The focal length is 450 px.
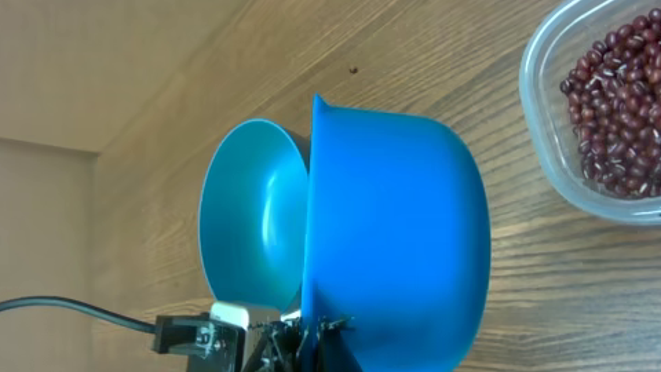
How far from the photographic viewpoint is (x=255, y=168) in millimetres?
424

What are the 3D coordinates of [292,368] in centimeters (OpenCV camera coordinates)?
(-0.6, 2.9, 7.1)

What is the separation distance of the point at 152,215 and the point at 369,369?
28.61 inches

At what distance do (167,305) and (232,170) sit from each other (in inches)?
14.67

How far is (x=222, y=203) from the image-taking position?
0.425 meters

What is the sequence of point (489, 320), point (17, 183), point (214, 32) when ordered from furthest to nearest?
point (17, 183) > point (214, 32) > point (489, 320)

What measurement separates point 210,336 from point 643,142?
243mm

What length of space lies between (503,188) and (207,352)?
0.726 ft

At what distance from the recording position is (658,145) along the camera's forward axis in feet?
0.696

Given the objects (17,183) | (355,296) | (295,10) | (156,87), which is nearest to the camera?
(355,296)

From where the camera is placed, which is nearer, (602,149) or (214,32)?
(602,149)

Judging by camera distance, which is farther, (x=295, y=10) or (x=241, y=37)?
(x=241, y=37)

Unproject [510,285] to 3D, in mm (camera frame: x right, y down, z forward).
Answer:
(122, 68, 308)

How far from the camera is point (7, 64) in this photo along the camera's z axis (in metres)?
0.655

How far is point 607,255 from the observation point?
0.268 m

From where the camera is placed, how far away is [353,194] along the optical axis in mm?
99

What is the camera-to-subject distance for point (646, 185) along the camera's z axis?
214 mm

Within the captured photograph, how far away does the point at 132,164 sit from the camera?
0.842 metres

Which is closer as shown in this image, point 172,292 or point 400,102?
point 400,102

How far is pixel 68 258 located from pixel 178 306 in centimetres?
44.6

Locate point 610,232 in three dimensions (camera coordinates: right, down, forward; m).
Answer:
(0.165, 0.027, 0.267)

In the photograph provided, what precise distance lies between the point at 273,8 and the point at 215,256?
0.312 metres

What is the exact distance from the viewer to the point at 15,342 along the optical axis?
2.788ft
